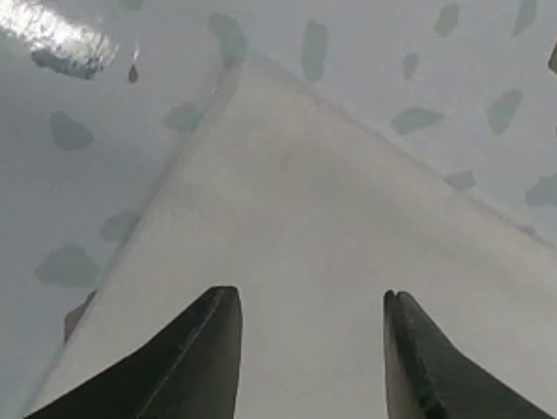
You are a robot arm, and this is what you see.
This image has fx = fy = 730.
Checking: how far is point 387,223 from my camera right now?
Approximately 244 mm.
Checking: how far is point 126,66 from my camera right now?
Approximately 225 mm.
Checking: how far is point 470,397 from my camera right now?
Approximately 89 mm.
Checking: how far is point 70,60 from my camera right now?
Approximately 222 mm.
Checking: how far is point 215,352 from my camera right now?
Approximately 116 mm.
